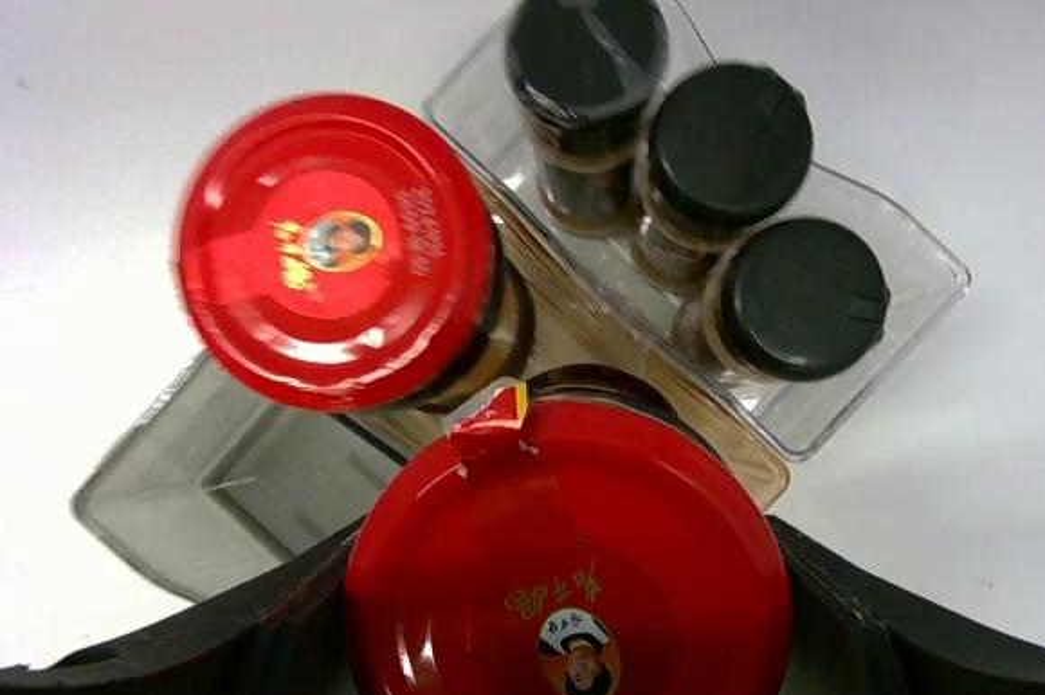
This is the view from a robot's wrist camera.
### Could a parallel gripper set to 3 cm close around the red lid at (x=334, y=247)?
no

